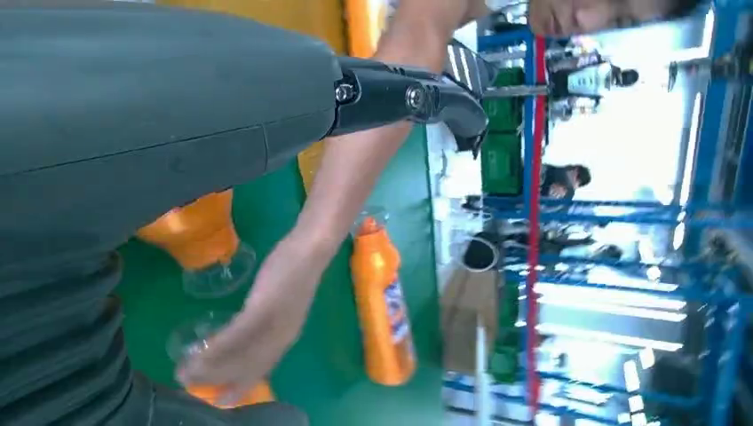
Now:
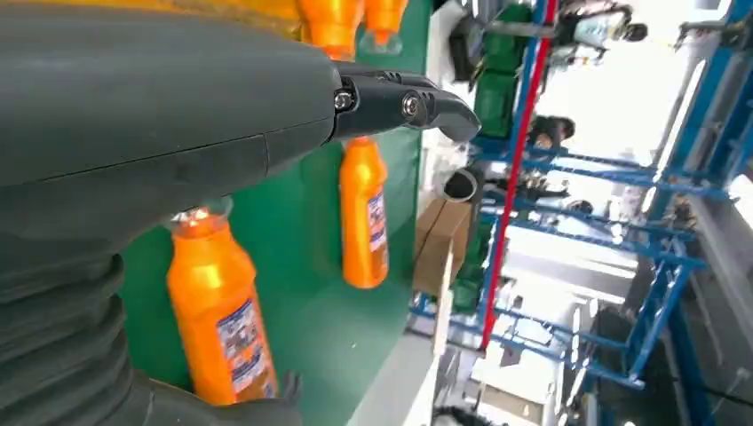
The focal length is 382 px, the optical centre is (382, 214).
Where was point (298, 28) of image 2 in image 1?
hidden
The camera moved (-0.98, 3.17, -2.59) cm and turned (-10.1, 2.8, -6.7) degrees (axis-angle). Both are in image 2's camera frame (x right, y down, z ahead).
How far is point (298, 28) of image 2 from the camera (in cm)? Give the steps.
Match in image 1: hidden, so can't triangulate
Depth by eye ≈ 44.6 cm
